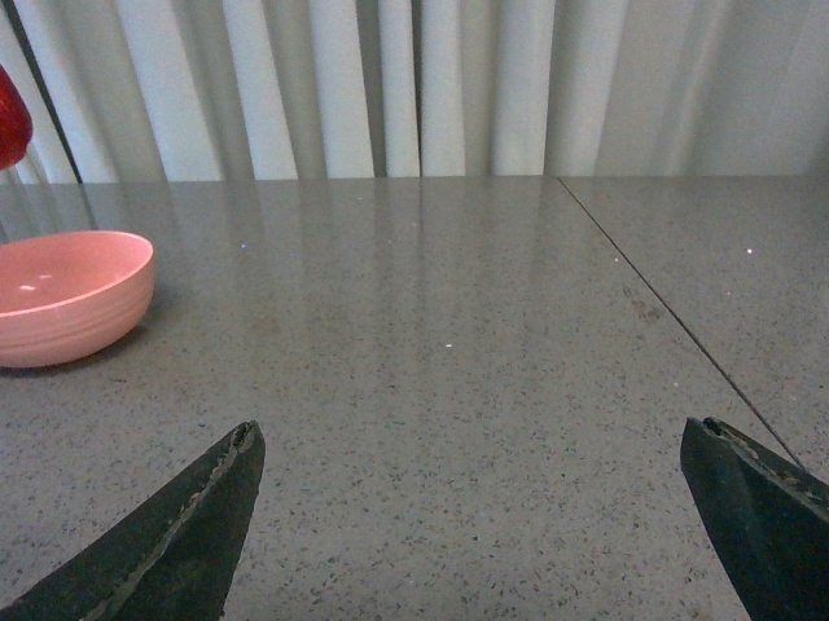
[request] How far away along the pointing direction is the bowl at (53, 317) from the gripper fingertips (millimeters)? Just the number.
[reply] 174
[request] Give me the side offset to the bowl, measured from the fingertips. I need it in millimeters. Just the number. Use signs: + is right.
[reply] -214
